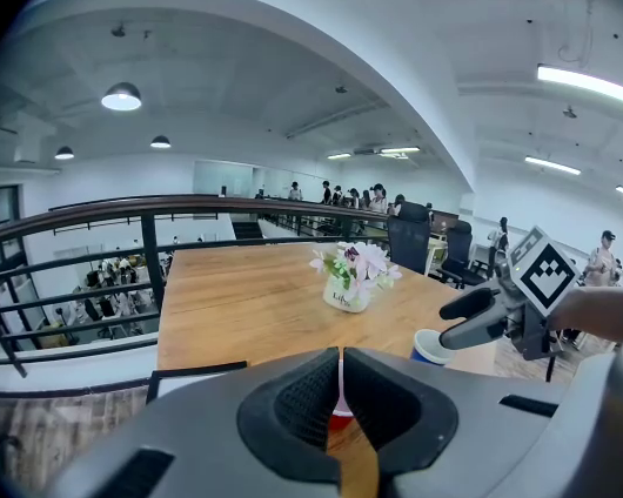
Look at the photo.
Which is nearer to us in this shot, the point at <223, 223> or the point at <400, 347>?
The point at <400, 347>.
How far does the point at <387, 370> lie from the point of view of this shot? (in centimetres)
7 centimeters.
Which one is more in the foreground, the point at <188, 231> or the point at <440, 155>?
The point at <440, 155>.
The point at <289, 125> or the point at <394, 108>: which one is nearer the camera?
The point at <394, 108>.
